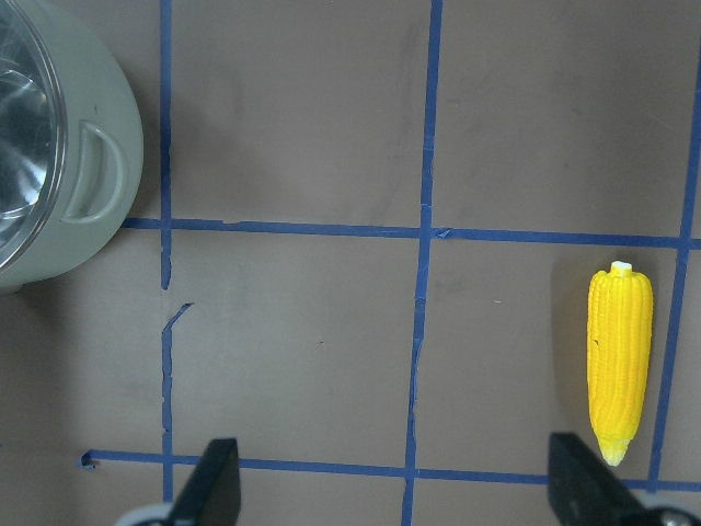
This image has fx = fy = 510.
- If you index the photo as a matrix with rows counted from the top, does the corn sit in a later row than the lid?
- yes
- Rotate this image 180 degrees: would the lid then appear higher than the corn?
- no
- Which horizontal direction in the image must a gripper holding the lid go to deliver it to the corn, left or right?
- right
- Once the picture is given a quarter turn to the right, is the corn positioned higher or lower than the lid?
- lower
